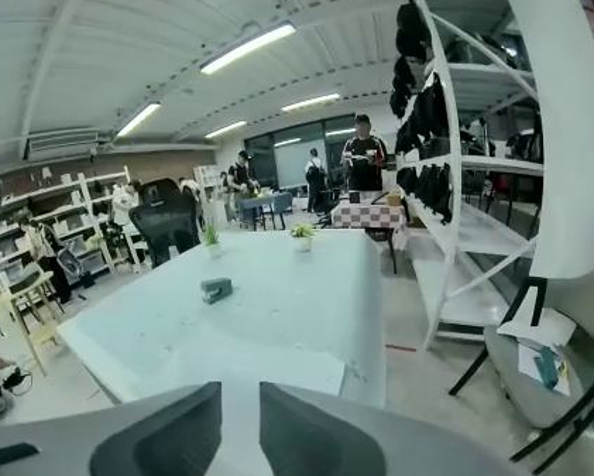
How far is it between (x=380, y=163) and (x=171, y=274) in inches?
106.39

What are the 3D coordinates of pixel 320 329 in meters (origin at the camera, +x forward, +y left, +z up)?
(0.286, -0.038, -0.126)

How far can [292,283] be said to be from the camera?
1.422 ft

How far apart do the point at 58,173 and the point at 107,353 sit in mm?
4887

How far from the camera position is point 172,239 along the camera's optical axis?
4.883 feet

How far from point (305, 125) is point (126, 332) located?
6.03 meters

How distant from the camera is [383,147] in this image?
265.9cm

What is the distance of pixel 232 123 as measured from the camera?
5.01m

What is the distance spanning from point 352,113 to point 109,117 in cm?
527.0

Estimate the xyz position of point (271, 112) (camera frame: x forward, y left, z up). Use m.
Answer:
(5.333, 0.519, 3.296)

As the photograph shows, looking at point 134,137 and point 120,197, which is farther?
point 134,137

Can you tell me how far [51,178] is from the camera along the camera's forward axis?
218.0cm

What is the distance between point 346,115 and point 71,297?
270.05 inches

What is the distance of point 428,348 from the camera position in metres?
1.16

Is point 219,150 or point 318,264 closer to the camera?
point 318,264

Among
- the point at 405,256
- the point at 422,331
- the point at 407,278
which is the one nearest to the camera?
the point at 422,331

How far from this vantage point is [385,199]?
2.08 meters

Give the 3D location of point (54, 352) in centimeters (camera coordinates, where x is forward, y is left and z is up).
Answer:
(93.2, 217.3, -97.6)

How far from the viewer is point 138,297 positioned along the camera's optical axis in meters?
0.41

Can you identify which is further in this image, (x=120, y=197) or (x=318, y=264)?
(x=120, y=197)

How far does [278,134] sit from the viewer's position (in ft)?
18.30

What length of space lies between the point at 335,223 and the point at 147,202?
66.03 inches

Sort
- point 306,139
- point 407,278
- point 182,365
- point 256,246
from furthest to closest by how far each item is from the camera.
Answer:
point 306,139 > point 407,278 > point 256,246 > point 182,365
